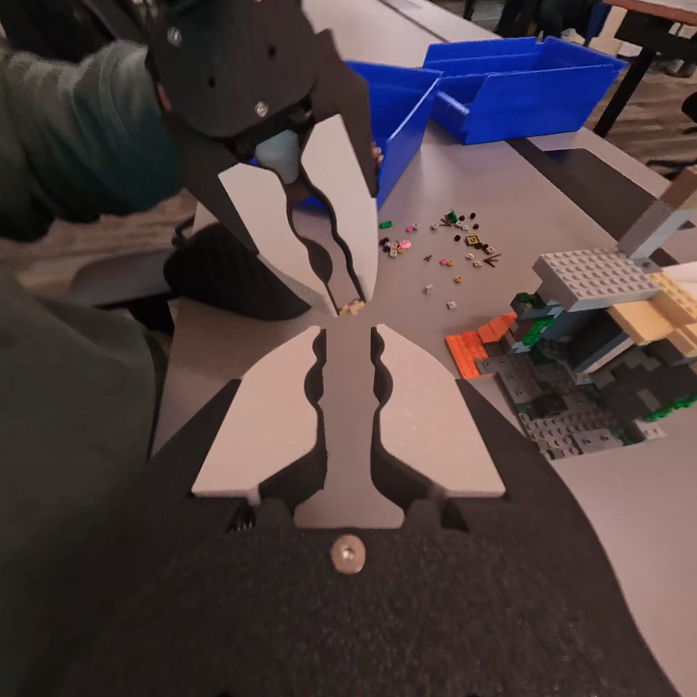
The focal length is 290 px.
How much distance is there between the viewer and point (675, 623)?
17.8cm

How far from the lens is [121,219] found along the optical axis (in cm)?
162.1

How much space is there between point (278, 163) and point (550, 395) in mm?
263

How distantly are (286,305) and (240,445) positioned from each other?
241 mm

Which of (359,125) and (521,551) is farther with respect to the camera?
(359,125)

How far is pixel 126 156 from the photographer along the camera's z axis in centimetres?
22.0

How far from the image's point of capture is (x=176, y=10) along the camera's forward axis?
0.122m

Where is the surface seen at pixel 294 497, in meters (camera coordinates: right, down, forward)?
(-0.013, 0.037, 0.072)

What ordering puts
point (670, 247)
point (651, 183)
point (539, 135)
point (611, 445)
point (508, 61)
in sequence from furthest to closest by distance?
point (508, 61) → point (539, 135) → point (651, 183) → point (670, 247) → point (611, 445)

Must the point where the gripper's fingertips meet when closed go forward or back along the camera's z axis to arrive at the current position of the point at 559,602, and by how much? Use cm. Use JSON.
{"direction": "back", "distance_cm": 10.0}

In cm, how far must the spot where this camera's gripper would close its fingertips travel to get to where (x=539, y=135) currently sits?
71.1

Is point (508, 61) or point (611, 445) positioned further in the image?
point (508, 61)

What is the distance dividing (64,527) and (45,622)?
40 mm

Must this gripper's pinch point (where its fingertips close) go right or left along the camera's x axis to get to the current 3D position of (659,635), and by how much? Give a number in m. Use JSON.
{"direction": "right", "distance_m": 0.186}

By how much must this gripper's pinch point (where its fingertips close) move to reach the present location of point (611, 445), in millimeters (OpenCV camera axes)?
(207, 85, 86)

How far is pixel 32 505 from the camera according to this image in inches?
5.94

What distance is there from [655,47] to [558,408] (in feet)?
7.403

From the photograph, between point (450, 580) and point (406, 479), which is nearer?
point (450, 580)

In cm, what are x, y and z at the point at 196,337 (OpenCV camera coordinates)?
(-15.2, -1.1, 29.3)

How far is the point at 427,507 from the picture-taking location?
59 millimetres

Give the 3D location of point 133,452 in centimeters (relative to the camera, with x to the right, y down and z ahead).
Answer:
(-15.4, 7.4, 20.8)

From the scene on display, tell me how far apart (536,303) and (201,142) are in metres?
0.241

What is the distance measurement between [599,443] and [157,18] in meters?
0.368

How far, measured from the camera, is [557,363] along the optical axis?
0.900 ft

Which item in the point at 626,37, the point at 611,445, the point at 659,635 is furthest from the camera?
the point at 626,37

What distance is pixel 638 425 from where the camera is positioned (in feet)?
0.759

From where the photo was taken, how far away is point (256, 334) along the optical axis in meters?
0.296
